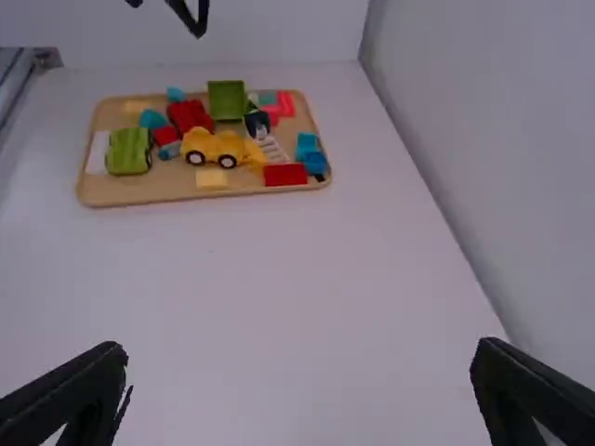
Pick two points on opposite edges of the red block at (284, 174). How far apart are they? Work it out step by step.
True size ~ 6.4 cm
Edges: (264, 176), (306, 173)
Size in pixels = sqrt((306 - 264)**2 + (176 - 173)**2) = 42 px
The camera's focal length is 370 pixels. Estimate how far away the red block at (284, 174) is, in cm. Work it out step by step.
Depth = focal length * true size / size in pixels = 370 * 6.4 / 42 = 56.4 cm
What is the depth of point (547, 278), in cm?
40.9
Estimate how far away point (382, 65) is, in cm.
75.8
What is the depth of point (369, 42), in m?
0.808
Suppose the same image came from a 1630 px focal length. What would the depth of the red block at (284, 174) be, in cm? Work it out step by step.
Depth = focal length * true size / size in pixels = 1630 * 6.4 / 42 = 248.4 cm
